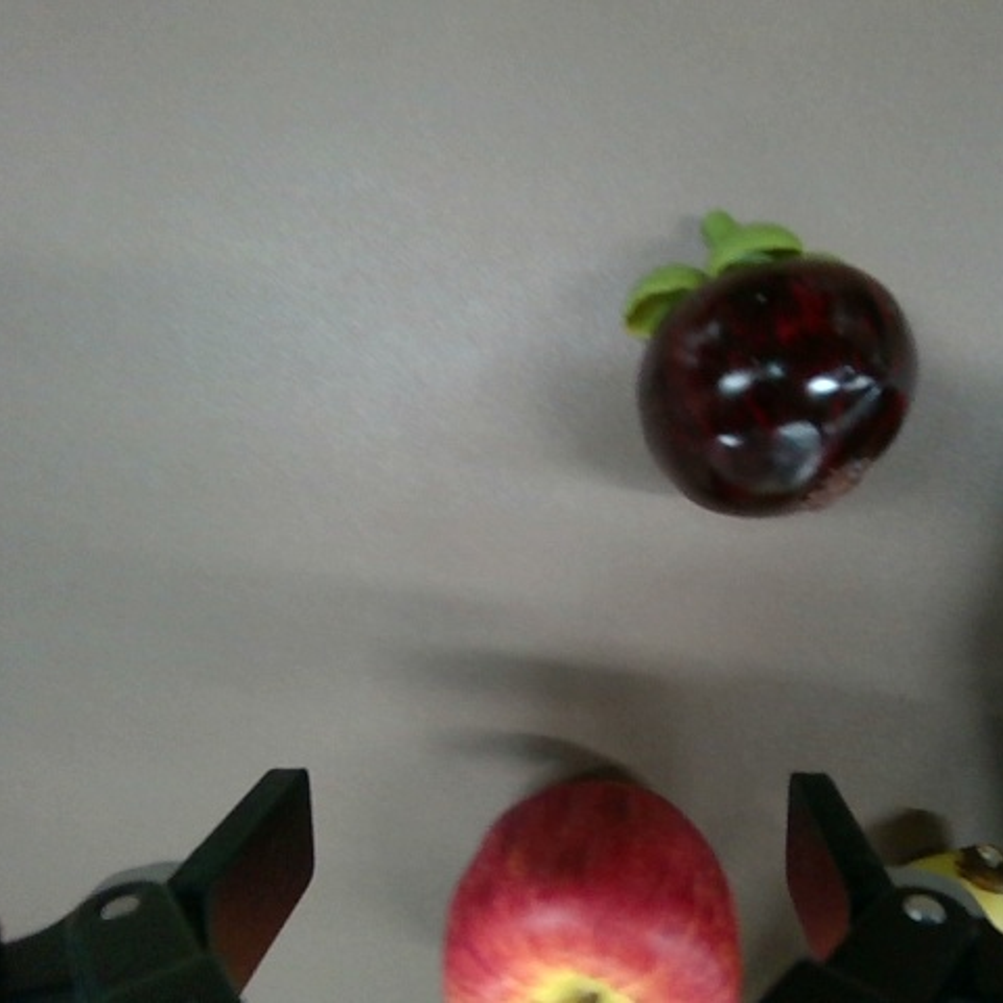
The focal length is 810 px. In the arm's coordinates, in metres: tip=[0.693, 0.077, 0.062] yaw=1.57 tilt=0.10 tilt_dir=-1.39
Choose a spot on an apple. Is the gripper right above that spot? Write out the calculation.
Apple: at (588, 907)
Where the gripper would land: (586, 704)
Offset right in the picture ≈ 0.006 m
Offset up in the picture ≈ -0.025 m
Picture right, in the arm's axes = (cos(yaw), sin(yaw)) = (cos(1.57), sin(1.57)) = (0.001, 1.000)
Picture up, in the arm's axes = (-sin(yaw), cos(yaw)) = (-1.000, 0.001)
Move = offset right * picture right + offset up * picture up = 0.006 * (0.001, 1.000) + (-0.025) * (-1.000, 0.001) = (0.025, 0.006) m
New position = tip + move = (0.693, 0.077) + (0.025, 0.006) = (0.718, 0.083) m
Length of the move = sqrt(0.025^2 + 0.006^2) = 0.026 m
Lined up (within 0.02 m)? 0.026 >= 0.02, so no
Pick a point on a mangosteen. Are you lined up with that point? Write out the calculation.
Mangosteen: at (770, 385)
Where the gripper would land: (586, 704)
Offset right in the picture ≈ 0.045 m
Offset up in the picture ≈ 0.086 m
Picture right, in the arm's axes = (cos(yaw), sin(yaw)) = (cos(1.57), sin(1.57)) = (0.001, 1.000)
Picture up, in the arm's axes = (-sin(yaw), cos(yaw)) = (-1.000, 0.001)
Move = offset right * picture right + offset up * picture up = 0.045 * (0.001, 1.000) + 0.086 * (-1.000, 0.001) = (-0.086, 0.045) m
New position = tip + move = (0.693, 0.077) + (-0.086, 0.045) = (0.607, 0.122) m
Length of the move = sqrt((-0.086)^2 + 0.045^2) = 0.097 m
Lined up (within 0.02 m)? 0.097 >= 0.02, so no
